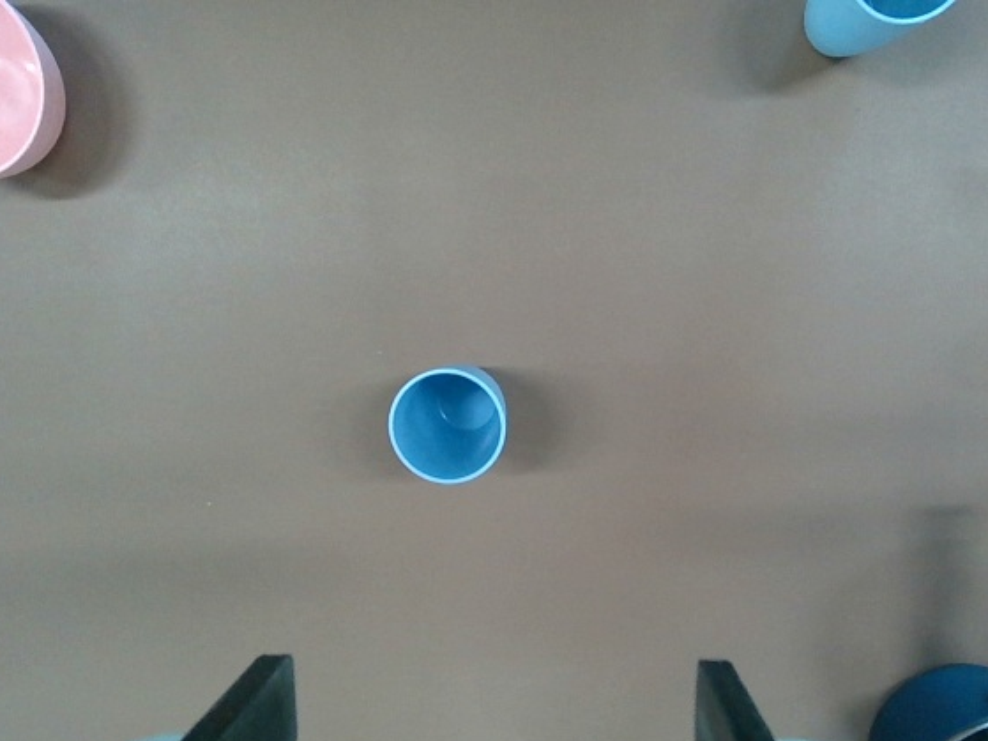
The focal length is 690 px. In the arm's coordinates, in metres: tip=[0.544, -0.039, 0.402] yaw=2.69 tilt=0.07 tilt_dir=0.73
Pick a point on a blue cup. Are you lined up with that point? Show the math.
Blue cup: pixel (449, 411)
Spot straight below the gripper: (541, 411)
Error right in the image ≈ -0.075 m
Error up in the image ≈ 0.003 m
Image right, in the arm's axes = (cos(yaw), sin(yaw)) = (cos(2.69), sin(2.69)) = (-0.900, 0.436)
Image up, in the arm's axes = (-sin(yaw), cos(yaw)) = (-0.436, -0.900)
Move = error right · image right + error up · image up = -0.075 · (-0.900, 0.436) + 0.003 · (-0.436, -0.900) = (0.066, -0.035) m
Target = tip + move = (0.544, -0.039) + (0.066, -0.035) = (0.610, -0.074) m
Length of the move = √(0.066² + (-0.035)²) = 0.075 m
Lined up (within 0.02 m)? 0.075 ≥ 0.02, so no
